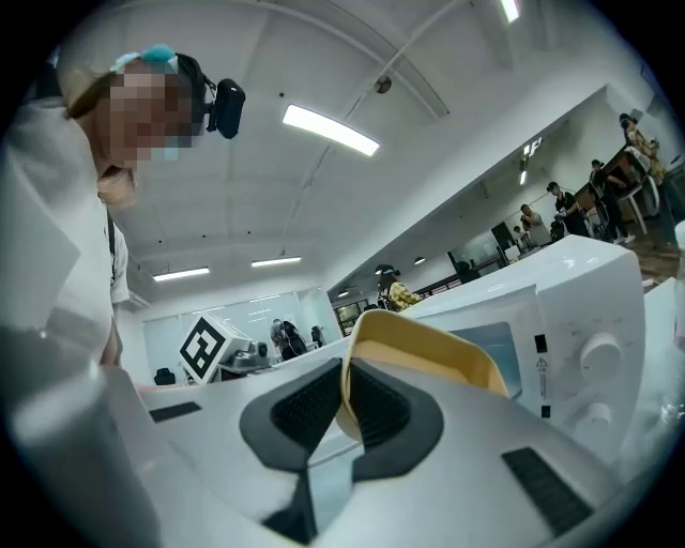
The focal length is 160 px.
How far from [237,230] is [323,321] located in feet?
11.312

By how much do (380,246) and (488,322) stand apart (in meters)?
3.393

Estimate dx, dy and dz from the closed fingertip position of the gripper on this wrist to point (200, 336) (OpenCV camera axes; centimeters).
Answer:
(-15.4, 1.3, 3.3)

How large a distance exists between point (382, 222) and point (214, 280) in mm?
4450

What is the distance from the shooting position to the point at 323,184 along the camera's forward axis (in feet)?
9.941

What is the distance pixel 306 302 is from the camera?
4.849 metres

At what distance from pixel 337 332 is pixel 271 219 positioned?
3.578 m

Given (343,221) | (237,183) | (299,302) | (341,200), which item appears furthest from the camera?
(299,302)

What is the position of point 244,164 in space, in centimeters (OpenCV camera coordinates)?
(-163.4, -184.1, 206.4)

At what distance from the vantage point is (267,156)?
83.42 inches

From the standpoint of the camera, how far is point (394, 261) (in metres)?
5.338

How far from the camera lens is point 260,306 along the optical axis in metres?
4.034

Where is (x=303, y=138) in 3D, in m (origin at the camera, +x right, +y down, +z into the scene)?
(-0.659, -2.196, 2.054)

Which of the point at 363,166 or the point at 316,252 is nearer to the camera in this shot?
the point at 363,166

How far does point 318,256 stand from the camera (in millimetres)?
5305

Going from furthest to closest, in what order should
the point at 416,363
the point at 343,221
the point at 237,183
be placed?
1. the point at 343,221
2. the point at 237,183
3. the point at 416,363

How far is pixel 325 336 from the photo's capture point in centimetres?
472.1

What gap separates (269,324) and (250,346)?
4.381 metres

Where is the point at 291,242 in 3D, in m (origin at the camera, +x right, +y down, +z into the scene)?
(-1.532, -1.003, 4.450)

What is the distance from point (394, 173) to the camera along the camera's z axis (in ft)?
9.152

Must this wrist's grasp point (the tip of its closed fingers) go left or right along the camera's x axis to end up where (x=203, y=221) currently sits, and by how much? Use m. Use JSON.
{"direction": "left", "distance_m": 2.903}

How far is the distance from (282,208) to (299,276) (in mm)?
2193

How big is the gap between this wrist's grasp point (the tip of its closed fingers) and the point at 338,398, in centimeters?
3.2

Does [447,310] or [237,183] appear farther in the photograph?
[237,183]

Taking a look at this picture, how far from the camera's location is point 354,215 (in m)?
3.770

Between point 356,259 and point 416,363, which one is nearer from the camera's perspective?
point 416,363

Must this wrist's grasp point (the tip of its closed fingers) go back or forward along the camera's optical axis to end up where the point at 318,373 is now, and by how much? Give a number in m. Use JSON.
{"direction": "back", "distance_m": 0.022}
